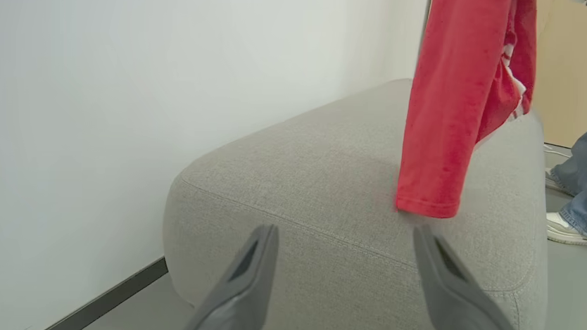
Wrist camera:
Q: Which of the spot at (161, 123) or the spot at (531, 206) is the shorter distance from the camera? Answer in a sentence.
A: The spot at (161, 123) and the spot at (531, 206) differ in depth, and the closer of them is the spot at (531, 206).
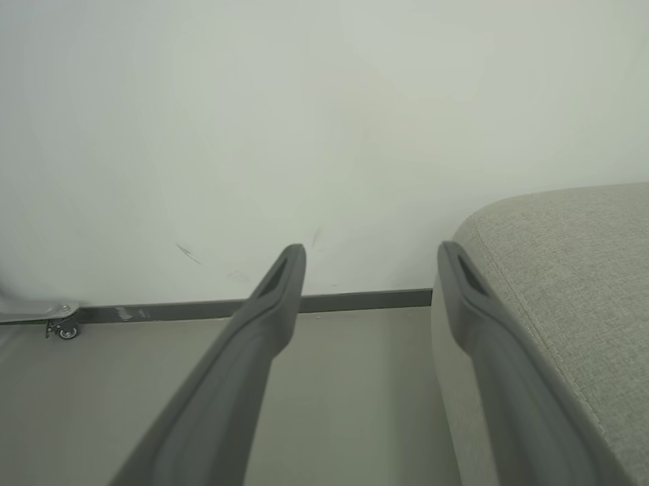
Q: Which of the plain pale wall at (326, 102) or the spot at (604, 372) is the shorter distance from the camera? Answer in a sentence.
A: The plain pale wall at (326, 102) and the spot at (604, 372) differ in depth, and the closer of them is the spot at (604, 372).
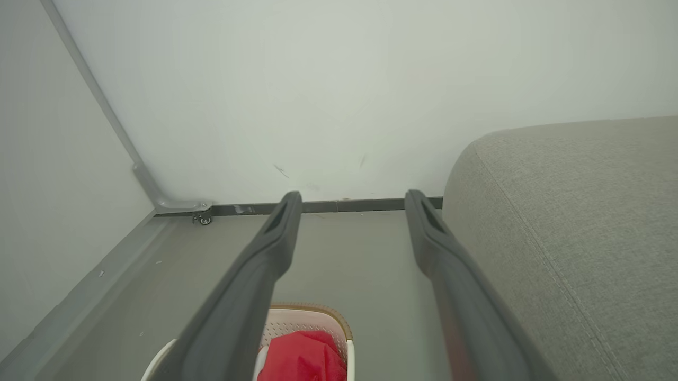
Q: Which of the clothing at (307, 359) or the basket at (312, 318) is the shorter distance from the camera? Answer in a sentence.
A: The clothing at (307, 359) and the basket at (312, 318) differ in depth, and the closer of them is the clothing.
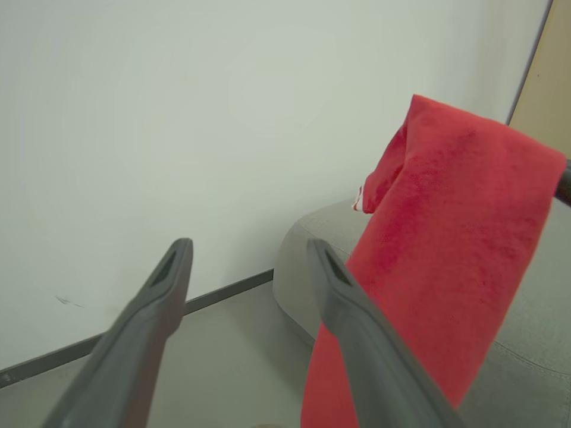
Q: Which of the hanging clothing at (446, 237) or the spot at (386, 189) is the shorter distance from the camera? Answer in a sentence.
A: The hanging clothing at (446, 237) and the spot at (386, 189) differ in depth, and the closer of them is the hanging clothing at (446, 237).
